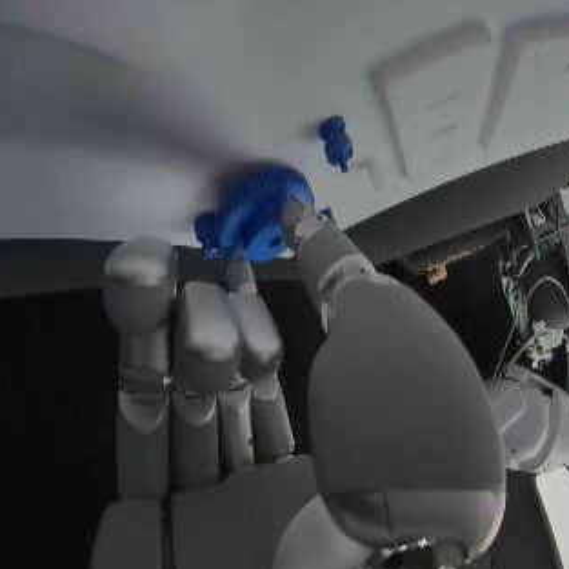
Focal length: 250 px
Estimate depth: the surface at 466,299. Round it. Don't use digits.
=> two hundred thirty-eight centimetres
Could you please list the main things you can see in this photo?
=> Robot hand, blue plastic parts, pale surface, wiring
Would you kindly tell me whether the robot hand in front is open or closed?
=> Partly closed, pinching a part
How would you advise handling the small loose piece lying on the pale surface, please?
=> Pinch it gently between two fingertips
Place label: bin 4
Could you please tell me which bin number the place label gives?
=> The label gives bin 4.
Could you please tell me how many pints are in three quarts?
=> There are six pints in three quarts.
